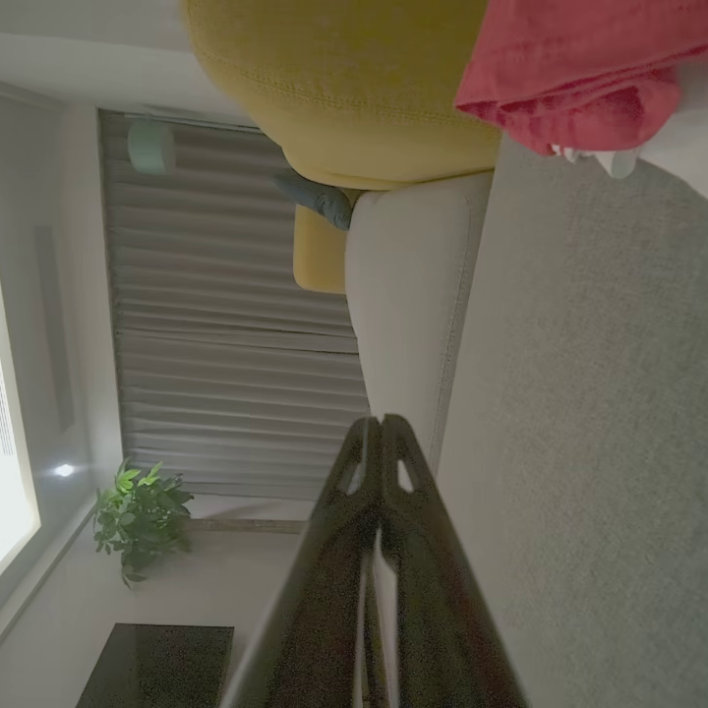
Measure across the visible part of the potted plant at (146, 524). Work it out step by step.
Real size ~ 68.8 cm
Edges: (115, 476), (166, 555)
Apparent size = sqrt((166 - 115)**2 + (555 - 476)**2) = 94 px
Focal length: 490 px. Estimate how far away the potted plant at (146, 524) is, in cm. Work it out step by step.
Distance from the camera = focal length * real size / apparent size = 490 * 68.8 / 94 = 358.6 cm
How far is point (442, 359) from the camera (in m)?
0.63
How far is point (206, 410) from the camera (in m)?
4.02
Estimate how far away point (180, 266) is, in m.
3.60
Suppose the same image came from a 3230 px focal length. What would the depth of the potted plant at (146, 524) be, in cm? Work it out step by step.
Distance from the camera = focal length * real size / apparent size = 3230 * 68.8 / 94 = 2364.1 cm
